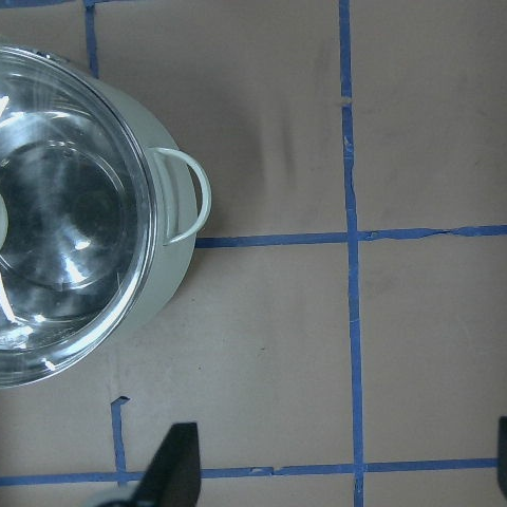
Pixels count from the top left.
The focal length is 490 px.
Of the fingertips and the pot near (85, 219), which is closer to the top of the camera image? The pot near (85, 219).
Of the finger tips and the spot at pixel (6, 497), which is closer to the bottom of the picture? The spot at pixel (6, 497).
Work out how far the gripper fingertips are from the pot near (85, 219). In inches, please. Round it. About 14 inches.
